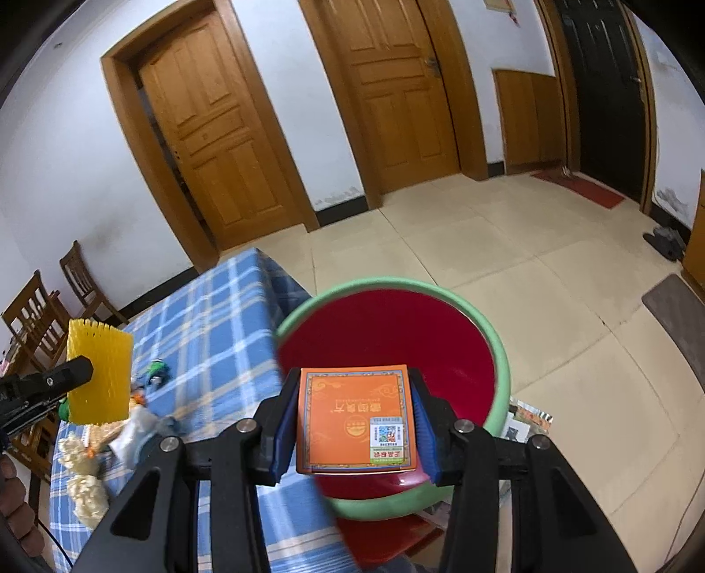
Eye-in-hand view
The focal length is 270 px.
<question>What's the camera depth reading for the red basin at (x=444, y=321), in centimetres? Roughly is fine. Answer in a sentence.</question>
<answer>Looking through the camera, the red basin at (x=444, y=321) is about 28 cm away.</answer>
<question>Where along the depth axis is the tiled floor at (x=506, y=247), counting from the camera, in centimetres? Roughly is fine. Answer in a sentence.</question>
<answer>The range from the camera to the tiled floor at (x=506, y=247) is 111 cm.</answer>
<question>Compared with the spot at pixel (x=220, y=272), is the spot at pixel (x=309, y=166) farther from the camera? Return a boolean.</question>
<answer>True</answer>
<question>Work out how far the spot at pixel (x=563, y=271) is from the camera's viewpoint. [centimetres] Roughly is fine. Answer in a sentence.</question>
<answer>Looking through the camera, the spot at pixel (x=563, y=271) is about 89 cm away.</answer>
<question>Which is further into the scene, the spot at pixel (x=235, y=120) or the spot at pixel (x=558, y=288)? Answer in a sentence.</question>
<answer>Of the spot at pixel (x=235, y=120) and the spot at pixel (x=558, y=288), the one sitting further away is the spot at pixel (x=235, y=120).</answer>
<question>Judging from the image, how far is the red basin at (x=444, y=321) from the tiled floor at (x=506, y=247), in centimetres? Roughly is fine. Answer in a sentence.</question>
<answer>The red basin at (x=444, y=321) and the tiled floor at (x=506, y=247) sit about 107 cm from each other.</answer>
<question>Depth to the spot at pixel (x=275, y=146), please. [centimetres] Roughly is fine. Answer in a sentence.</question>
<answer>In this image, the depth of the spot at pixel (x=275, y=146) is roughly 138 cm.</answer>
